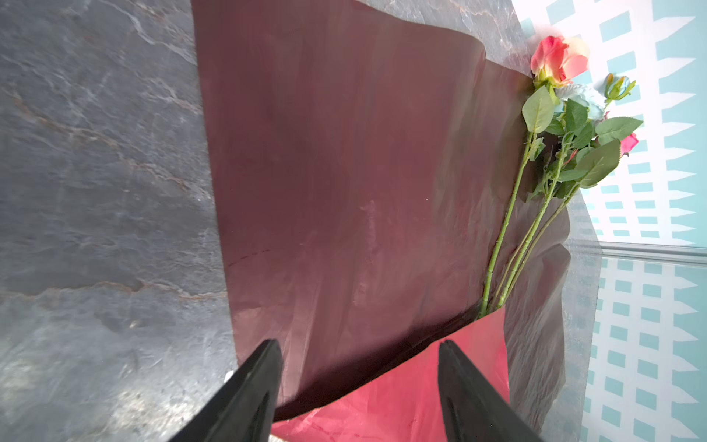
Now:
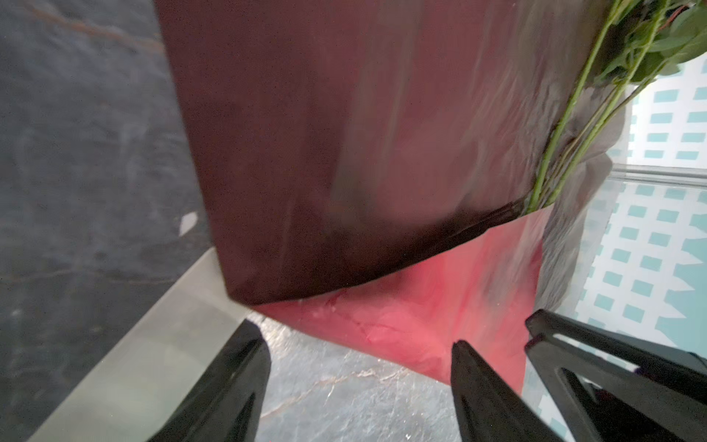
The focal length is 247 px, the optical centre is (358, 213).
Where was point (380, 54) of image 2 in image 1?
[338, 255]
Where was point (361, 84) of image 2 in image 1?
[327, 274]
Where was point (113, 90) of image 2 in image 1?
[204, 319]
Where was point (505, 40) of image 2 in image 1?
[429, 212]
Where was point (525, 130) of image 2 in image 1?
[462, 257]
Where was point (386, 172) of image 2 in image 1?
[347, 318]
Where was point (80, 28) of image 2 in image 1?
[196, 299]
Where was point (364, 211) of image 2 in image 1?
[334, 347]
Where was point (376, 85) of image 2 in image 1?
[337, 271]
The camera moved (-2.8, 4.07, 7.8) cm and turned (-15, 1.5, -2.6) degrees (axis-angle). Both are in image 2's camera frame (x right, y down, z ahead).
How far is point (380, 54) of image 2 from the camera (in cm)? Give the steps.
In image 1: (338, 255)
Lens distortion: small, but non-square pixels can throw off triangulation
Depth ≈ 10.0 cm
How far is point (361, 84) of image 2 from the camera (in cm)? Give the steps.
In image 1: (327, 274)
Lens distortion: small, but non-square pixels can throw off triangulation
Depth ≈ 9.8 cm
